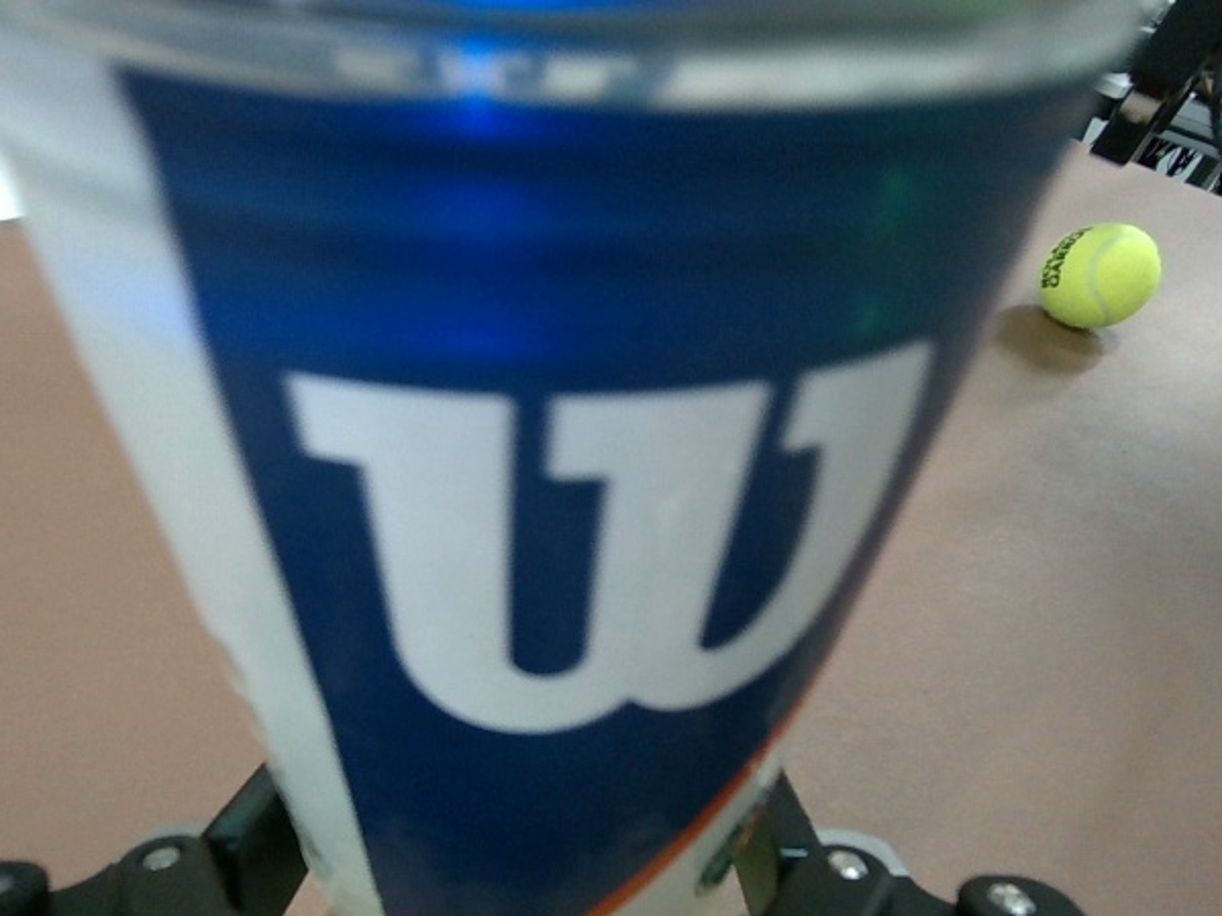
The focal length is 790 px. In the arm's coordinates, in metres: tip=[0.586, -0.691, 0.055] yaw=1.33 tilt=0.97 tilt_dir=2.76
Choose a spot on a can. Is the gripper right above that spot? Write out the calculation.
Can: at (523, 341)
Going straight down, the gripper lands at: (528, 797)
Error right in the image ≈ -0.016 m
Error up in the image ≈ -0.022 m (measured in the arm's xy plane; from this camera angle, the point appears above the landing spot)
Image right, in the arm's axes = (cos(yaw), sin(yaw)) = (cos(1.33), sin(1.33)) = (0.238, 0.971)
Image up, in the arm's axes = (-sin(yaw), cos(yaw)) = (-0.971, 0.238)
Move = error right × image right + error up × image up = -0.016 × (0.238, 0.971) + (-0.022) × (-0.971, 0.238) = (0.018, -0.021) m
New position = tip + move = (0.586, -0.691) + (0.018, -0.021) = (0.604, -0.712) m
Length of the move = √(0.018² + (-0.021)²) = 0.028 m
Lined up (within 0.02 m)? 0.028 ≥ 0.02, so no
